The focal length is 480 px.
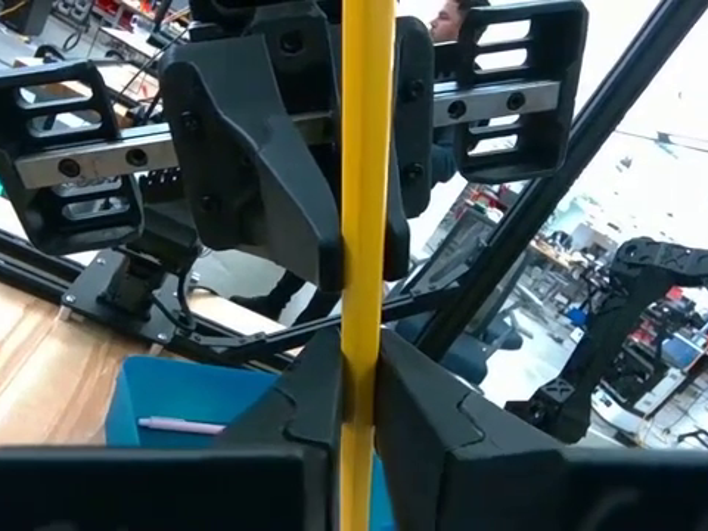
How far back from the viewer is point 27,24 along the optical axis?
12.430ft

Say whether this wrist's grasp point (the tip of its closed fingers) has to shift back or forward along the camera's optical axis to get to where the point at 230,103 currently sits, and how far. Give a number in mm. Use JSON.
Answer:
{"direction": "forward", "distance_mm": 19}

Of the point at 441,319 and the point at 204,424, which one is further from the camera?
the point at 441,319

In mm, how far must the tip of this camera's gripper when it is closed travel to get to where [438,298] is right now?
490

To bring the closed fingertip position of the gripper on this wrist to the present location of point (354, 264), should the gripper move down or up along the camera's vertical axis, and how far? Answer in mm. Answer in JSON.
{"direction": "up", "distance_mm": 20}

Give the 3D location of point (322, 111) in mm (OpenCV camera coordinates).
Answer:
(-11, -50, 155)

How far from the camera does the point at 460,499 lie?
62 millimetres

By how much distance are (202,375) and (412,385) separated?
42.8 cm

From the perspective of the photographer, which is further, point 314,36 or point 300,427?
point 314,36

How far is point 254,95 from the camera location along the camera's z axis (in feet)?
0.435

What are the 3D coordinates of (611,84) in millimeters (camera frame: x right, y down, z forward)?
(258, -182, 499)

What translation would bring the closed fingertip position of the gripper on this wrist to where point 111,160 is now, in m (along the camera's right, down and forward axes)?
(-0.085, -0.056, 0.047)

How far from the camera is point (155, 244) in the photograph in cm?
51.8

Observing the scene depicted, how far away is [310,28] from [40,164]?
99mm

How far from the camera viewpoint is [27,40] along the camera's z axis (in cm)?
385.9

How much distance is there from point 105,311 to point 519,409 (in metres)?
0.586

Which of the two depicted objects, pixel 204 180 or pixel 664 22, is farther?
pixel 664 22

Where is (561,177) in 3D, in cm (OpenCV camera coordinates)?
(22.3, -9.5, 53.2)

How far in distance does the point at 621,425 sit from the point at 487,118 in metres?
4.428

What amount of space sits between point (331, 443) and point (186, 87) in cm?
11.6

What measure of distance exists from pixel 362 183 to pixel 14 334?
502 mm

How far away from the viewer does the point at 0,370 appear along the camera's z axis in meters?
0.404

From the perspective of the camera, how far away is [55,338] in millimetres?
475

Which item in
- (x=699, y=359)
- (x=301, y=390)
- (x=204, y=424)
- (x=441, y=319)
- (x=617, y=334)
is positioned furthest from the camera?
(x=699, y=359)

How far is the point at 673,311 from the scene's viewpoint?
12.674 feet

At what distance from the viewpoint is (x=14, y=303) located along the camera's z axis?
483mm

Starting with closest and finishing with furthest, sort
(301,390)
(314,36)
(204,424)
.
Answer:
1. (301,390)
2. (314,36)
3. (204,424)
